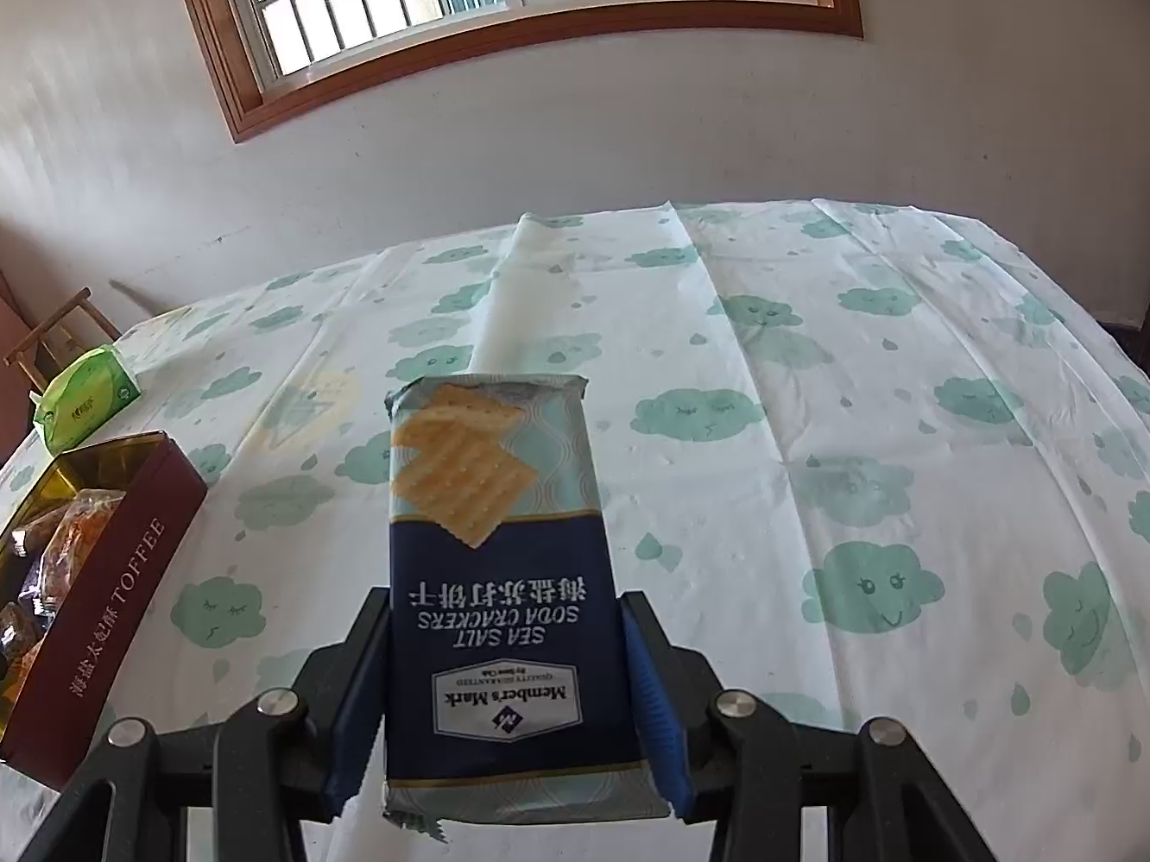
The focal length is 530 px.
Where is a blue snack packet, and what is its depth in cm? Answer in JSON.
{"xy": [508, 695], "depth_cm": 10.0}
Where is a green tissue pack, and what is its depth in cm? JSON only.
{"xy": [95, 387], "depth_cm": 44.9}
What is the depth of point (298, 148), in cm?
110.0
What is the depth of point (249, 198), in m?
1.20
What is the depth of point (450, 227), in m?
1.21
